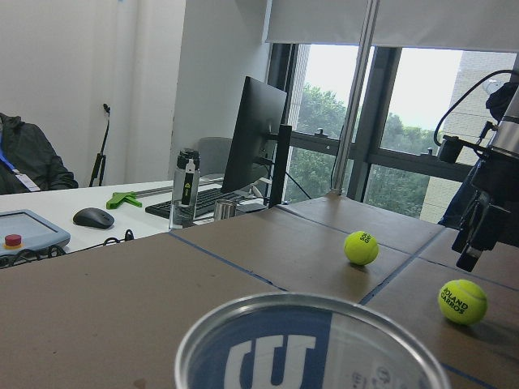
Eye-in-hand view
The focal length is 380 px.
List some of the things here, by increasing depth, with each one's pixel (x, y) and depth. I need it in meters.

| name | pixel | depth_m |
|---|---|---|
| yellow tennis ball | [462, 301] | 0.565 |
| yellow tennis ball | [360, 247] | 0.738 |
| metal cup | [224, 208] | 0.989 |
| black computer mouse | [95, 217] | 1.018 |
| clear bottle | [186, 181] | 1.020 |
| black computer monitor | [259, 142] | 1.208 |
| green plastic tool | [117, 198] | 1.242 |
| black keyboard | [207, 198] | 1.416 |

